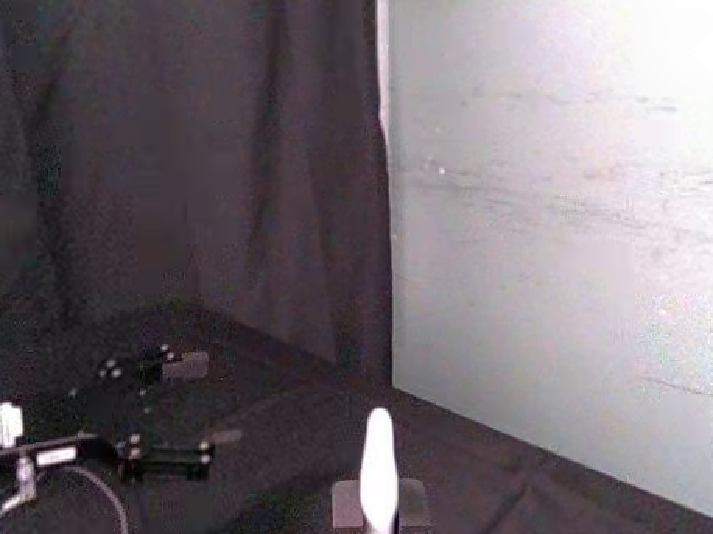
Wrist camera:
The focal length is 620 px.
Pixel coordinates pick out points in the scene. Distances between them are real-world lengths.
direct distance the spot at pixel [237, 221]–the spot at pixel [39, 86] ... 0.32 meters
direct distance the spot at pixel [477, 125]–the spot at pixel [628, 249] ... 0.26 meters
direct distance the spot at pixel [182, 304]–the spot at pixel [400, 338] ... 0.36 meters
